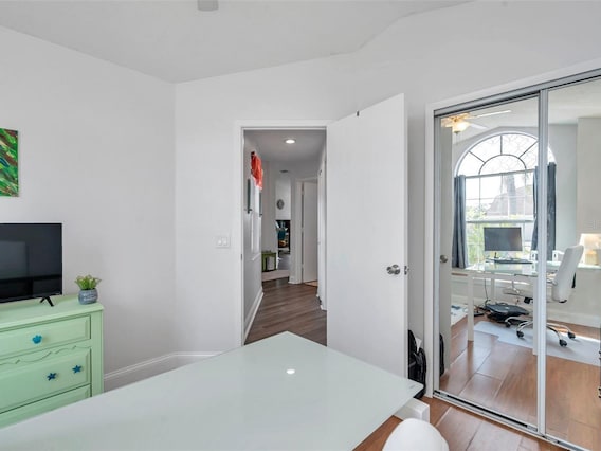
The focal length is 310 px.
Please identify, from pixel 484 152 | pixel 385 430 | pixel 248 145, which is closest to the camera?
pixel 385 430

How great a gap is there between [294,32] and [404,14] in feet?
2.58

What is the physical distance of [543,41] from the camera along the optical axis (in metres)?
1.77

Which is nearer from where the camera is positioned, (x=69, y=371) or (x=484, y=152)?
(x=69, y=371)

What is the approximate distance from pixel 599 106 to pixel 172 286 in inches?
121

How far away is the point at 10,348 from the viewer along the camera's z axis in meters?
1.51

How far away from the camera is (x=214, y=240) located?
8.67 ft

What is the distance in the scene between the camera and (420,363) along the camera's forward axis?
2174 millimetres

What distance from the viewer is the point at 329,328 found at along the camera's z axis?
2.57 metres

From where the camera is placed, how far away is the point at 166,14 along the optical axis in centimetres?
187

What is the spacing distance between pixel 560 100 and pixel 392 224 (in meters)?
1.14

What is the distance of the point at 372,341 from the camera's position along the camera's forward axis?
2208mm

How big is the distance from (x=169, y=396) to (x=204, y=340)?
1.80 m

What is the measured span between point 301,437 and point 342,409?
7.0 inches

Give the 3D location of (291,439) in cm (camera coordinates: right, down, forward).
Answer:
(-2, 55, 79)

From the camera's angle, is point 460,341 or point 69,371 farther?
point 460,341

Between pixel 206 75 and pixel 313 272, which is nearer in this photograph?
pixel 206 75

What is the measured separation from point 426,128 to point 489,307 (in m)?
1.32

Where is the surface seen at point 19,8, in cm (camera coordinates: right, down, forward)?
(-162, -125, 171)

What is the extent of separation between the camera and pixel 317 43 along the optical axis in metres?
2.37

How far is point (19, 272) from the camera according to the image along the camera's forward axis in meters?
1.72

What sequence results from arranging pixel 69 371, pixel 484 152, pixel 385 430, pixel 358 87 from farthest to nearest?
pixel 358 87 > pixel 484 152 > pixel 69 371 > pixel 385 430

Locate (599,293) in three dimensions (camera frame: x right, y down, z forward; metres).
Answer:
(1.63, 0.37, 1.76)
